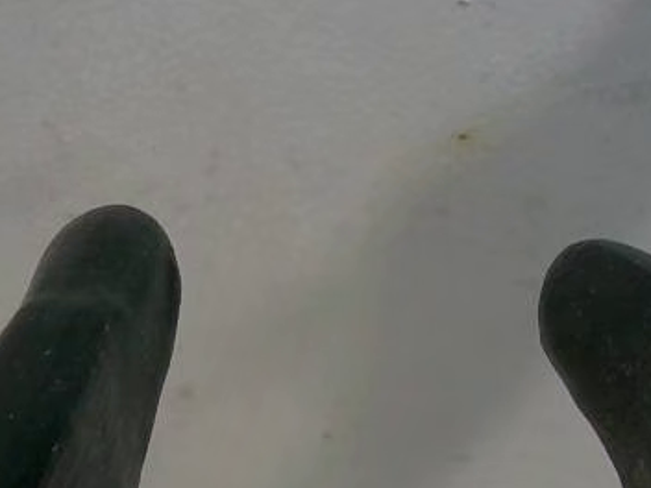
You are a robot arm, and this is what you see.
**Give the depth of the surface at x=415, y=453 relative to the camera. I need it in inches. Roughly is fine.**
19

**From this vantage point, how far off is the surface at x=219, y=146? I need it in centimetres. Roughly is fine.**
34

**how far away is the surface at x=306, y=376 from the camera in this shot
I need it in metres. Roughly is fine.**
0.45

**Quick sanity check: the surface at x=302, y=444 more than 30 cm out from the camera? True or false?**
true

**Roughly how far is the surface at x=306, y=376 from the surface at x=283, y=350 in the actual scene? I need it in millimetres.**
25

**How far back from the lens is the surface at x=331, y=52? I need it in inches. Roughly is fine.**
12

